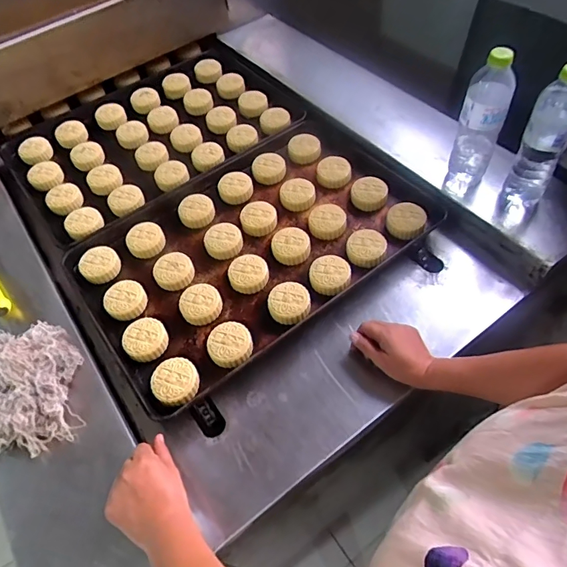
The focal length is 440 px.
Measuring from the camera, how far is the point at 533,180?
2.440 ft

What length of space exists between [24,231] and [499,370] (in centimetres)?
83.2

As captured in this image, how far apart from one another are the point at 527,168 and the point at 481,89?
0.493ft

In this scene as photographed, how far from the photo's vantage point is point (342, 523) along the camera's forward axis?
1.277m

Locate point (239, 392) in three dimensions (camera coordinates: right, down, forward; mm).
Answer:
(-68, 166, 670)

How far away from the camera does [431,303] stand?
739mm

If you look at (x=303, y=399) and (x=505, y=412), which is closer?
(x=505, y=412)

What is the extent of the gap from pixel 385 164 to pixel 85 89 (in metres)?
0.741

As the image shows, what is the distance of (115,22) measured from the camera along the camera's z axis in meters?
1.005

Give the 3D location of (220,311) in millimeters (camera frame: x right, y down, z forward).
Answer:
(-102, 45, 720)

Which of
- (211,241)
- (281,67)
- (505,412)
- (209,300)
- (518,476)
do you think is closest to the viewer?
(518,476)

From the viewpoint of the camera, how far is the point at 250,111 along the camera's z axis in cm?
103.5

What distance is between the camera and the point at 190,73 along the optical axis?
3.588 ft

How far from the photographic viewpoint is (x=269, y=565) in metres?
1.219

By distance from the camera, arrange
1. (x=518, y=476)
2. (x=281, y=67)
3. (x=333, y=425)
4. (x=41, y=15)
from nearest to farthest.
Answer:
(x=518, y=476)
(x=333, y=425)
(x=41, y=15)
(x=281, y=67)

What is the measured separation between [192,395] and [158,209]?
1.297 feet

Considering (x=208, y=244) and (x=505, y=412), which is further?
(x=208, y=244)

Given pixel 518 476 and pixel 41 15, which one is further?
pixel 41 15

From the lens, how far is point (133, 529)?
1.608ft

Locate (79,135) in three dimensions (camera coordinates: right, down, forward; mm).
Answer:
(-463, -337, 1001)

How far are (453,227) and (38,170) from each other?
33.34 inches

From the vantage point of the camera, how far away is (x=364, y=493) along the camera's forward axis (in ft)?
4.280

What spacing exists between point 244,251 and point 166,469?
15.41 inches
